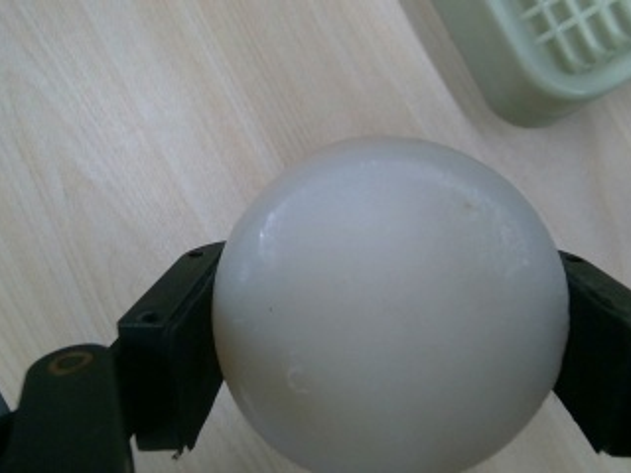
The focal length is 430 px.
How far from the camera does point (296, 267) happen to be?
0.238 ft

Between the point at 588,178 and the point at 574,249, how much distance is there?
0.028m

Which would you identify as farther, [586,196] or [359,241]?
[586,196]

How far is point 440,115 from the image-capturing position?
16.3 cm

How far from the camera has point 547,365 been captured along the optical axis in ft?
0.245

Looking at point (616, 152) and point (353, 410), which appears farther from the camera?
point (616, 152)

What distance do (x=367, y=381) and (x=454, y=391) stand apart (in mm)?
15

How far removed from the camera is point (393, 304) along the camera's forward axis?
2.80 inches

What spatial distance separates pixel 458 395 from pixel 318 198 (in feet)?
0.136

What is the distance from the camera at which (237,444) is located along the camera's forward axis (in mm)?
174

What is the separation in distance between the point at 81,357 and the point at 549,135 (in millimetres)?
167

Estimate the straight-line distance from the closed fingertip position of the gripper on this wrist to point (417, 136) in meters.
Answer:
0.073

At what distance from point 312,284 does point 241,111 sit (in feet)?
0.374

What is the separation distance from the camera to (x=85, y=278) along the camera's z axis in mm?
174

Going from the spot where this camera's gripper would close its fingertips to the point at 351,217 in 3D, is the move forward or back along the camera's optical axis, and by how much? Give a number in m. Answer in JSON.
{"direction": "back", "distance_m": 0.041}

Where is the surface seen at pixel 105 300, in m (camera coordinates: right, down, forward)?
(-0.083, 0.026, 0.174)

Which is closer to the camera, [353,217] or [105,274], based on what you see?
[353,217]

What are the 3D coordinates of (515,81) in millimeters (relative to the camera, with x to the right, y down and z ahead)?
(65, -50, 136)

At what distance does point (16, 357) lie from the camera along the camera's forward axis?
0.583ft

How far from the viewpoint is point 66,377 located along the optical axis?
0.063 meters

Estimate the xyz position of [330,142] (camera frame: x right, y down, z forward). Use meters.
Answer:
(0.006, -0.036, 0.166)

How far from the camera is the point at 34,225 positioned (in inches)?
6.86

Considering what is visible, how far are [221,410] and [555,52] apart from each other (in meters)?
0.183

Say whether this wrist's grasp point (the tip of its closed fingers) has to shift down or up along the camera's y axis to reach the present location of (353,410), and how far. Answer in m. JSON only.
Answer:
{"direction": "down", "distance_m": 0.024}

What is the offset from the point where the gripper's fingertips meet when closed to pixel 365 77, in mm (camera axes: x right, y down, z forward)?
(6, -67, 52)
